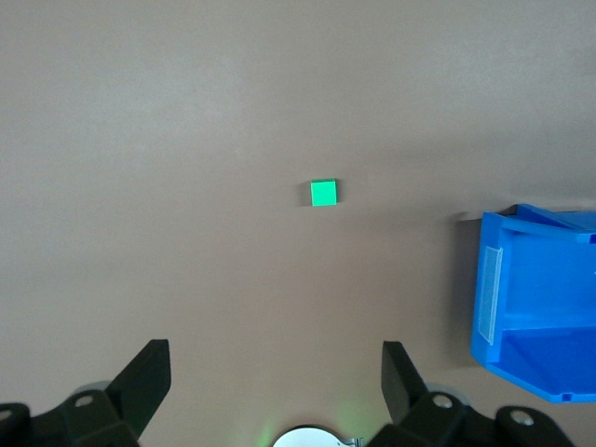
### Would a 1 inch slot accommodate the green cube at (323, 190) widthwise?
No

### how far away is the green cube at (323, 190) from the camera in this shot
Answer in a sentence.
It's 21.1 inches away.

